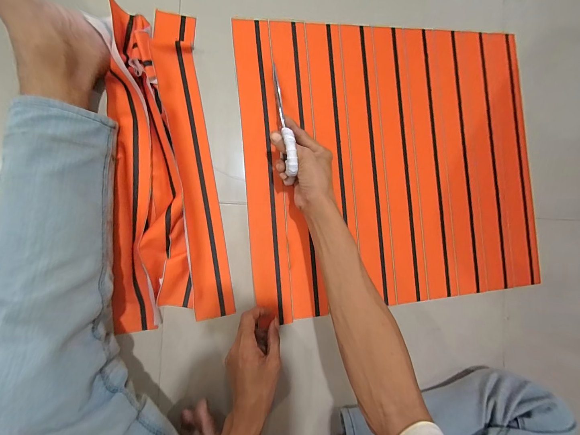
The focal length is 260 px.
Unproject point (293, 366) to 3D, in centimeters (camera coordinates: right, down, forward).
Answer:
(0.5, 24.1, 42.2)

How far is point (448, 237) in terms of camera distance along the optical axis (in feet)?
1.561

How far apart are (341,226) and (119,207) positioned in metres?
0.323

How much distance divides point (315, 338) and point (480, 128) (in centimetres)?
48.4

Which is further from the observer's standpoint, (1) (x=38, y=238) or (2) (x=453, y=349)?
(2) (x=453, y=349)

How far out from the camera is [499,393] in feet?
1.303

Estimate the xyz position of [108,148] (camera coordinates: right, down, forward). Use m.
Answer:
(-0.248, -0.094, 0.357)

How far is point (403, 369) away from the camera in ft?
0.940

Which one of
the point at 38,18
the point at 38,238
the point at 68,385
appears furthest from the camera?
the point at 38,18

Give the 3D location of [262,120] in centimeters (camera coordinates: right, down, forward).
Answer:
(-4.5, -15.8, 42.6)

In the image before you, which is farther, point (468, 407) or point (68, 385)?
point (468, 407)

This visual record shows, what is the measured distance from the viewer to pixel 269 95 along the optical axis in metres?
0.429

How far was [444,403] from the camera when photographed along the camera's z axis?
40.6 cm

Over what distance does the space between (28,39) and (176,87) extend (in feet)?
0.535

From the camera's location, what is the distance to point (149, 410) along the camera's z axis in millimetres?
317

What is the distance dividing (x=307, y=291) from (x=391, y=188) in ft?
0.760

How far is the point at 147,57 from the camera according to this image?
1.260ft

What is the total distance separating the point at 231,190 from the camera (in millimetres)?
415

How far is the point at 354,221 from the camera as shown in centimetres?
44.7

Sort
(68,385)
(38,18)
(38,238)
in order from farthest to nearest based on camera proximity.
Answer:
(38,18) → (38,238) → (68,385)

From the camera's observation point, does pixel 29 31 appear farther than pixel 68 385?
Yes

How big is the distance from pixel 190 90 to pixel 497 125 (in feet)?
1.841

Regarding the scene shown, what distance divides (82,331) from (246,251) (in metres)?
0.215
